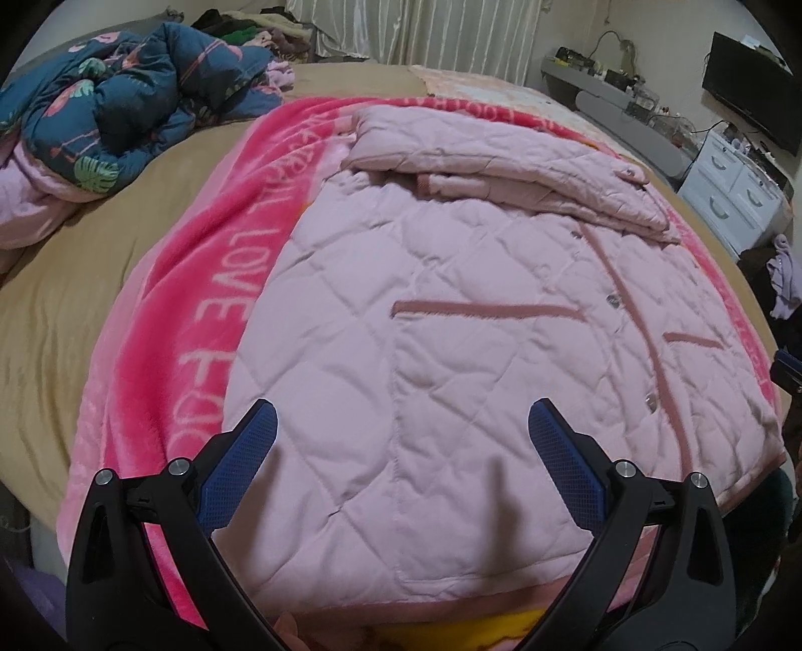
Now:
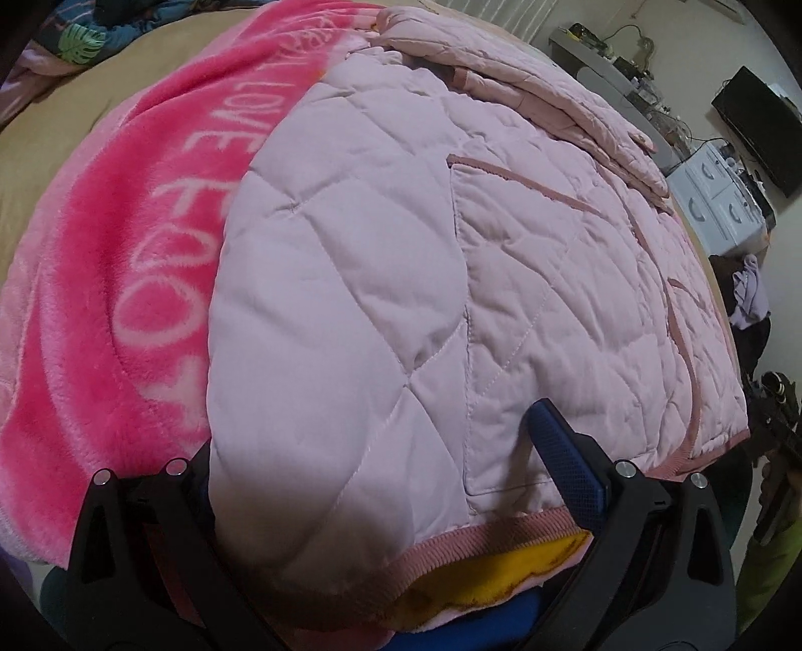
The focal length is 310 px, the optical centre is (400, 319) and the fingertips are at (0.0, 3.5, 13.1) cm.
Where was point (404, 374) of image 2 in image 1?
[335, 505]
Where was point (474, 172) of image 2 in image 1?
[414, 317]
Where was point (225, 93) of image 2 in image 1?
[222, 251]
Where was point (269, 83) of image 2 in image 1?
[258, 232]
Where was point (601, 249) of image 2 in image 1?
[547, 358]
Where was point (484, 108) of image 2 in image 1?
[449, 213]
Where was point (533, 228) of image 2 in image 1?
[461, 368]
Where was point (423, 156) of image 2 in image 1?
[367, 317]
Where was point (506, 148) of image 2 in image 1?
[459, 267]
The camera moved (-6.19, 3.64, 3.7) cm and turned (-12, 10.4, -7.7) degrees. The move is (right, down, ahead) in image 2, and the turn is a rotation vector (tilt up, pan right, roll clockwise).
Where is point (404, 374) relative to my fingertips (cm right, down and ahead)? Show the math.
Same point in image 1: (335, 505)
Lens distortion: too large to triangulate
Depth by eye ≈ 8.3 cm
Right of the camera = (x - centre x) × depth / focal length = (404 - 400) × 8.3 / 310 = 0.1 cm
Down from the camera = (y - centre y) × depth / focal length = (374 - 319) × 8.3 / 310 = 1.5 cm
From the fingertips = (right, down, depth) - fingertips = (0.1, 1.5, 8.3) - (0.0, 3.5, 13.1) = (0.1, -2.0, -4.8) cm
Between the fingers? no
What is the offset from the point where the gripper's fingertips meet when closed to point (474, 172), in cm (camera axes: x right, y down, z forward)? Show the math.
Same point in image 1: (414, 317)
Lens distortion: too large to triangulate
Depth by eye ≈ 14.6 cm
Right of the camera ≈ 3.9 cm
Down from the camera ≈ -7.7 cm
From the fingertips = (right, down, depth) - fingertips = (3.9, -7.7, 14.6) - (0.0, 3.5, 13.1) = (3.9, -11.2, 1.5) cm
Between the fingers? no
